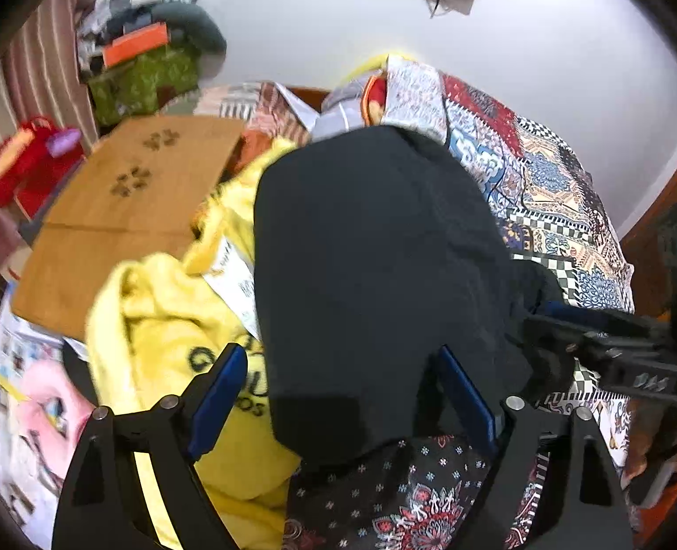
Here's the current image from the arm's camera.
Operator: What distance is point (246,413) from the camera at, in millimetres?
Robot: Close to 146 millimetres.
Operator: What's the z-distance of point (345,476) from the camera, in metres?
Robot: Roughly 0.149 metres.
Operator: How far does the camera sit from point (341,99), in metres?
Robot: 0.417 metres, roughly.
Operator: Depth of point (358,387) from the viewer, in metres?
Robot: The camera is 0.120 metres from point (358,387).
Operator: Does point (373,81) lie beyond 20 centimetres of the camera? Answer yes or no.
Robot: Yes
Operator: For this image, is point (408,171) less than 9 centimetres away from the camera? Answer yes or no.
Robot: No
